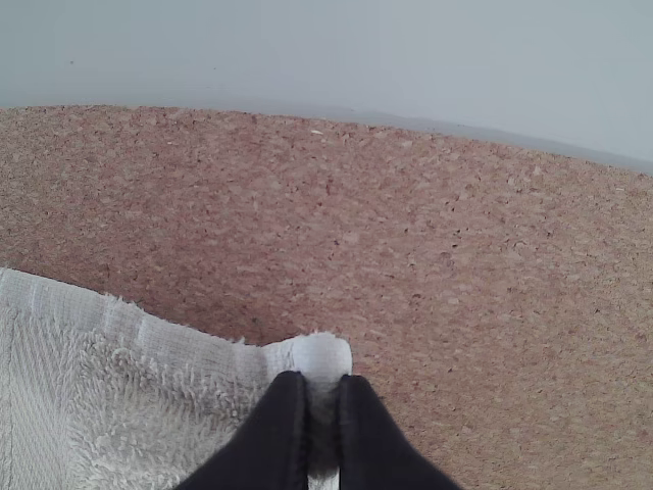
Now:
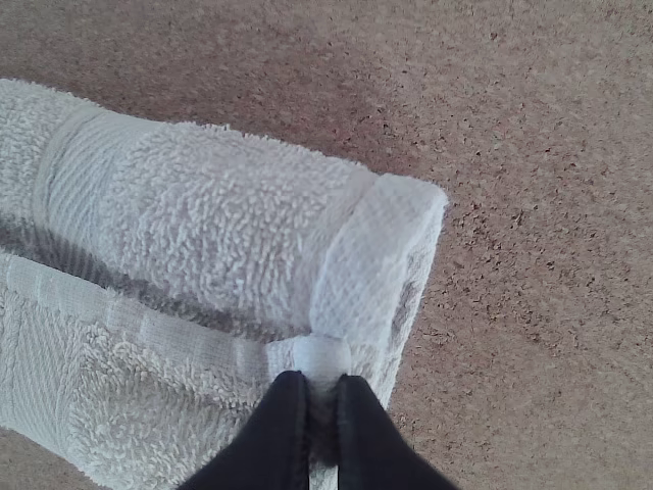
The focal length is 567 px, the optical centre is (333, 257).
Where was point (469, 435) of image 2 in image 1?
out of view
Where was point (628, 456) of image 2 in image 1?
out of view
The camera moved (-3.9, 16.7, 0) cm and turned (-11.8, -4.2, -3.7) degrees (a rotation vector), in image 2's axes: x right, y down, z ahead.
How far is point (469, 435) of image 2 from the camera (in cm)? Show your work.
Match in image 1: out of view, so can't triangulate
Depth ≈ 13.6 cm
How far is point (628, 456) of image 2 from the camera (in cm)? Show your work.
Match in image 1: out of view, so can't triangulate
Depth ≈ 12.9 cm
